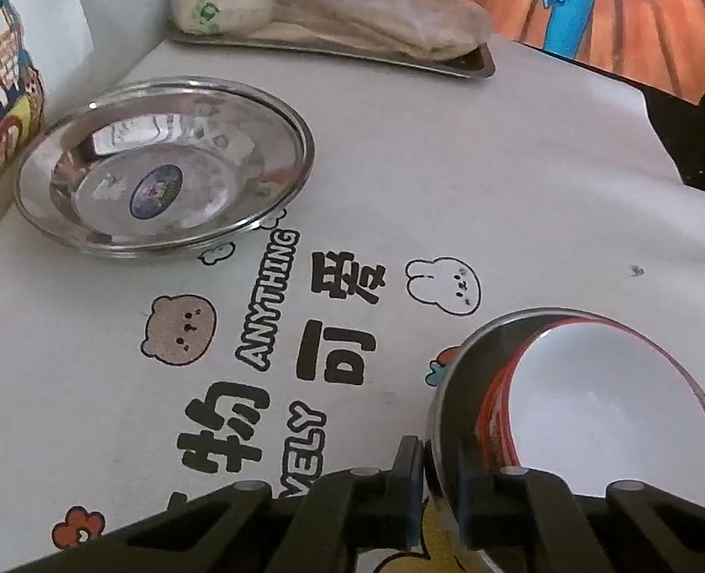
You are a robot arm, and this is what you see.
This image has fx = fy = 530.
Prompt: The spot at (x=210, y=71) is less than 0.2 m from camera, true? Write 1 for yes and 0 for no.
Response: 0

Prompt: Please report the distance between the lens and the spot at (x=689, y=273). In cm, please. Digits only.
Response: 31.9

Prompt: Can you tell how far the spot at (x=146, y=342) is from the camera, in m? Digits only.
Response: 0.221

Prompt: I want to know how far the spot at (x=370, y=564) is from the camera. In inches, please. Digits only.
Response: 6.7

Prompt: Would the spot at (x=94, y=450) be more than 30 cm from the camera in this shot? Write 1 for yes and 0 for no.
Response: 0

